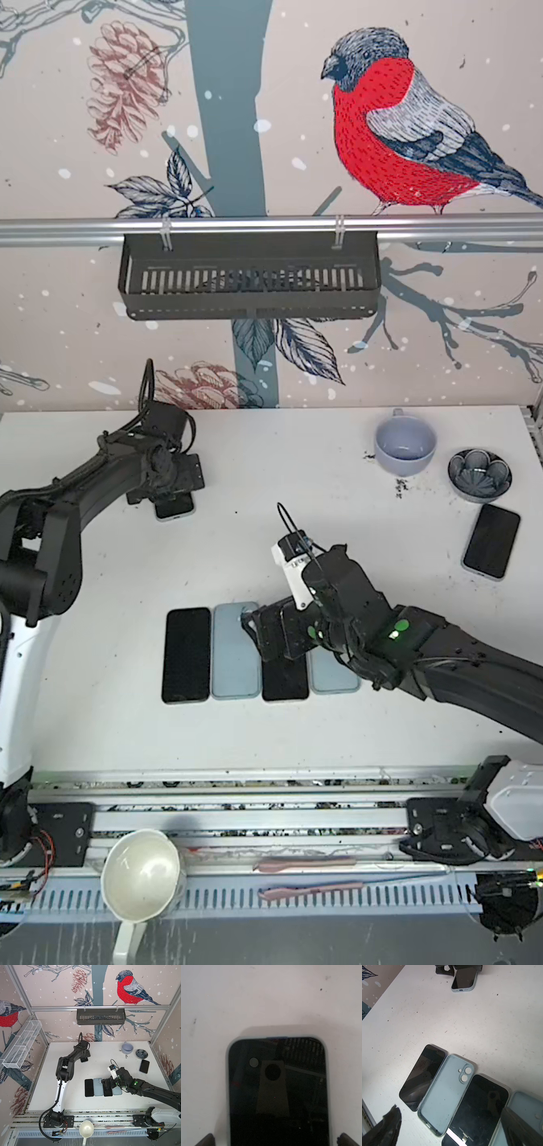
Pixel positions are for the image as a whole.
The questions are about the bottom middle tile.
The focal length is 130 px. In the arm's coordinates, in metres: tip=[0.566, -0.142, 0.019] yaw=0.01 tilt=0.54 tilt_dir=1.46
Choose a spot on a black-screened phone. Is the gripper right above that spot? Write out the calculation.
Black-screened phone: pixel (277, 1104)
Where the gripper would land: (275, 1140)
Gap right in the image ≈ 0.001 m
Gap up in the image ≈ 0.027 m
Image right, in the arm's axes = (cos(yaw), sin(yaw)) = (cos(0.01), sin(0.01)) = (1.000, 0.010)
Image up, in the arm's axes = (-sin(yaw), cos(yaw)) = (-0.010, 1.000)
Move = gap right × image right + gap up × image up = 0.001 × (1.000, 0.010) + 0.027 × (-0.010, 1.000) = (0.001, 0.027) m
Target = tip + move = (0.566, -0.142) + (0.001, 0.027) = (0.567, -0.115) m
Distance to move = √(0.001² + 0.027²) = 0.027 m
Lined up (within 0.02 m)? 0.027 ≥ 0.02, so no
